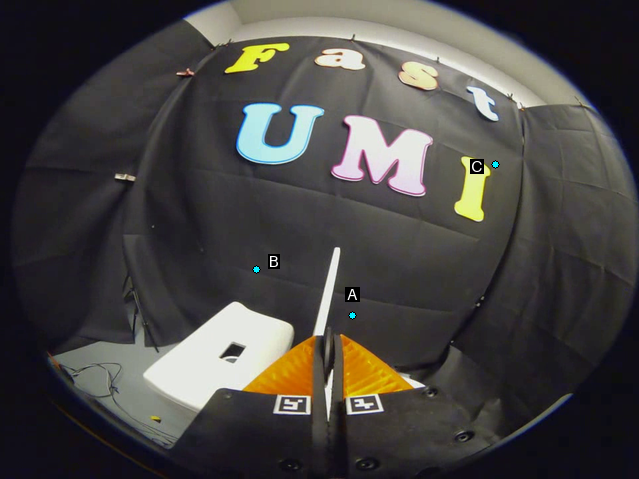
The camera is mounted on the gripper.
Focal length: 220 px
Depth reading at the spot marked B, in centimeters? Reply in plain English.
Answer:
That's 84.6 centimeters.
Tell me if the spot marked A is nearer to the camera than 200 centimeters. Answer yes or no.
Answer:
Yes
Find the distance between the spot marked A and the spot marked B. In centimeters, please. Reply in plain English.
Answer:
Close to 44.4 centimeters.
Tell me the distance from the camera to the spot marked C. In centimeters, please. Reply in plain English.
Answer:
Roughly 71.8 centimeters.
